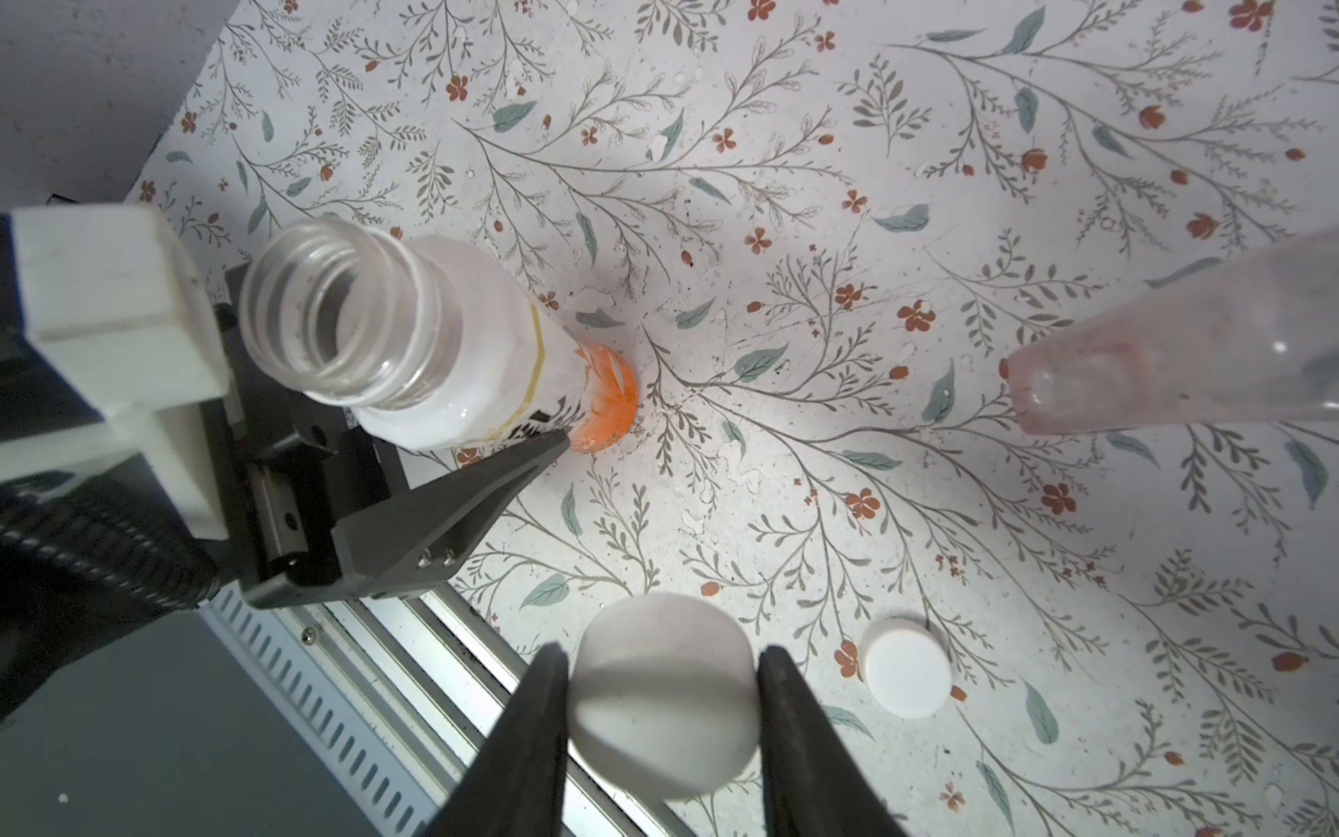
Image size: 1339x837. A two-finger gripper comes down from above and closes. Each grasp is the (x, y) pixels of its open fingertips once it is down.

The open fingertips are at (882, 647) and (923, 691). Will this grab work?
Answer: No

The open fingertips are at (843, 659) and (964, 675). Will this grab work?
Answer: Yes

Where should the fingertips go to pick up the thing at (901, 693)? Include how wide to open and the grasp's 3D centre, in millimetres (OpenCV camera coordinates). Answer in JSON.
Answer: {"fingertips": [[849, 697], [959, 631]], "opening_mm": 61, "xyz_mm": [118, 117, 230]}

